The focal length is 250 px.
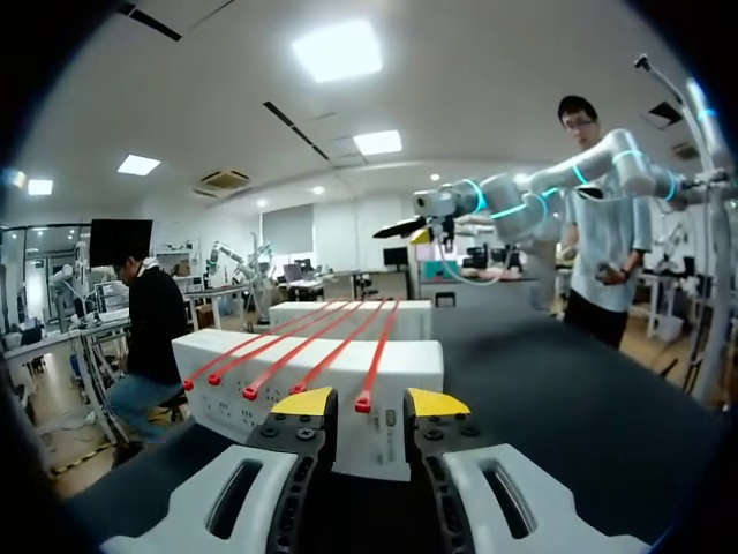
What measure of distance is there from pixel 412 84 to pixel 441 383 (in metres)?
2.570

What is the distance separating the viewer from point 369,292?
4160mm

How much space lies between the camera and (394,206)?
5121mm

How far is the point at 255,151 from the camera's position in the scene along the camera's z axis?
2730 millimetres

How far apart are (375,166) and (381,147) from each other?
2.113 ft

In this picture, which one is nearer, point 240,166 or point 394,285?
point 240,166

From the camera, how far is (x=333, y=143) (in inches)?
115.91

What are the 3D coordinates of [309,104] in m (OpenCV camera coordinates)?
(-0.665, -1.859, 1.941)

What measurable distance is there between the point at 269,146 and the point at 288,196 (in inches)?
82.90

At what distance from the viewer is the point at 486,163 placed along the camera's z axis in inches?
137.07

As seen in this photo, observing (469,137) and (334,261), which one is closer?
(469,137)

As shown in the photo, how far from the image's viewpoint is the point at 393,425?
0.489 ft

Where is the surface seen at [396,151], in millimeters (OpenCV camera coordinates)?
(335, -2060, 3361)

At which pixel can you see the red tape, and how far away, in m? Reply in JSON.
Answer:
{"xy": [376, 357], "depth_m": 0.168}

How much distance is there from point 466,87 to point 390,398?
8.904 feet

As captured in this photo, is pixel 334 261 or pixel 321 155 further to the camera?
pixel 334 261

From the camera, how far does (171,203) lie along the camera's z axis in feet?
11.003

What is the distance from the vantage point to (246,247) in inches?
216.73
